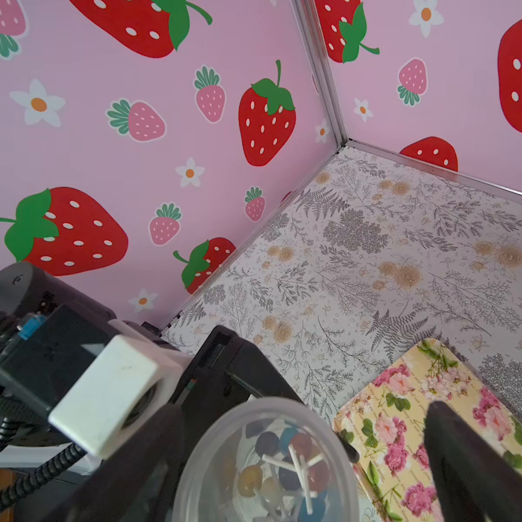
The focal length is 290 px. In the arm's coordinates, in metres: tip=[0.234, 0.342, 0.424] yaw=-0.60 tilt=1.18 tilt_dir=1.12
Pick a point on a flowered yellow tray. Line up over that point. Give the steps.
Flowered yellow tray: at (380, 421)
Where the gripper would land: (406, 494)
Gap right in the image ≈ -0.020 m
Gap up in the image ≈ 0.084 m
Image right, in the arm's axes = (cos(yaw), sin(yaw)) = (cos(-0.60), sin(-0.60)) = (0.825, -0.565)
Image up, in the arm's axes = (-sin(yaw), cos(yaw)) = (0.565, 0.825)
Move = gap right × image right + gap up × image up = -0.020 × (0.825, -0.565) + 0.084 × (0.565, 0.825) = (0.031, 0.081) m
New position = tip + move = (0.234, 0.342) + (0.031, 0.081) = (0.265, 0.423) m
Distance to move = √(0.031² + 0.081²) = 0.087 m
Lined up already (within 0.02 m)? 0.087 ≥ 0.02, so no
